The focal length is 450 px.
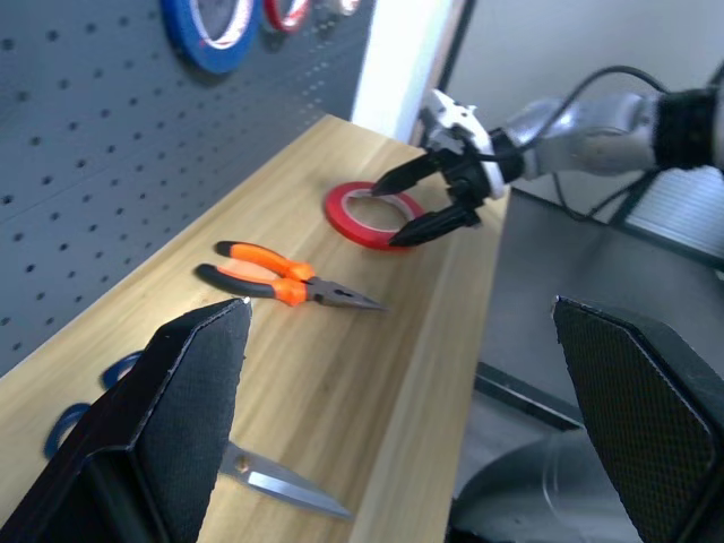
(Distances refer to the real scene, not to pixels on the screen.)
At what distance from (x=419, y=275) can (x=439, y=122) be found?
139 mm

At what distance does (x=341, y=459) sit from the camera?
0.274 m

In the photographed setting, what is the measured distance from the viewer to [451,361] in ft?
1.143

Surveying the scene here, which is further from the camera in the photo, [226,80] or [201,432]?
[226,80]

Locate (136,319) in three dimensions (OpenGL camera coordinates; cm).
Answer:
(-16.3, -3.3, -32.1)

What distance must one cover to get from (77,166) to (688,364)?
0.305 metres

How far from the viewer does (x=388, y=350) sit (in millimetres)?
346

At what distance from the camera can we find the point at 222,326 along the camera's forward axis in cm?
8.6

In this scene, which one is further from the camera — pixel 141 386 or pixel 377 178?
pixel 377 178

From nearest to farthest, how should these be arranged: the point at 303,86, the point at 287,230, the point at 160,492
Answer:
the point at 160,492 < the point at 287,230 < the point at 303,86

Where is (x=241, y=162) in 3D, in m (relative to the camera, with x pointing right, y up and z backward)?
(-0.123, 0.114, -0.457)

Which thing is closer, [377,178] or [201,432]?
[201,432]

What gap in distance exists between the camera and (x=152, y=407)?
6.2 centimetres

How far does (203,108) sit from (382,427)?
282 mm

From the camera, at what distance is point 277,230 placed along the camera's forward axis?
16.90 inches

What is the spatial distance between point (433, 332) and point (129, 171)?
259 millimetres

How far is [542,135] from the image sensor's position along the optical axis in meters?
0.388

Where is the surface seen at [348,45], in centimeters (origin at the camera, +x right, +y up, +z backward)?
(-1.8, 32.6, -63.2)

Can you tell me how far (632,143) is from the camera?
35.2 cm

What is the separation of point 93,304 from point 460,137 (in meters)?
0.317

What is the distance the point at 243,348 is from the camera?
0.330ft

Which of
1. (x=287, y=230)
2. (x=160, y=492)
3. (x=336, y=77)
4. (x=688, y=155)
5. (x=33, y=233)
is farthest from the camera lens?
(x=336, y=77)

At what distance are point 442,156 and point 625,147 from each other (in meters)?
0.146
